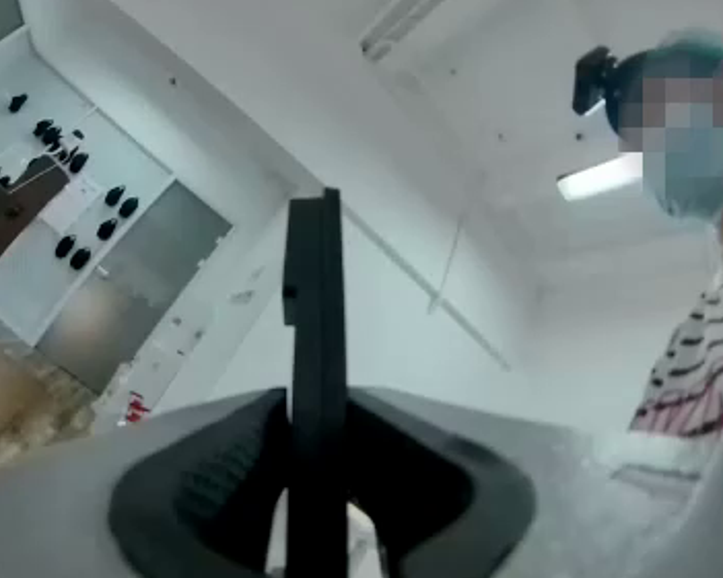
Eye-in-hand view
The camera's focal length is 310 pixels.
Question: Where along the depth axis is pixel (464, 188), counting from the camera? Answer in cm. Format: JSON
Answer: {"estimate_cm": 276.0}

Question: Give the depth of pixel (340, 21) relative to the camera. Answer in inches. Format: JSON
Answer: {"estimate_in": 81.9}

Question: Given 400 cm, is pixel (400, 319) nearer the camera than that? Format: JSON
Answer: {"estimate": true}

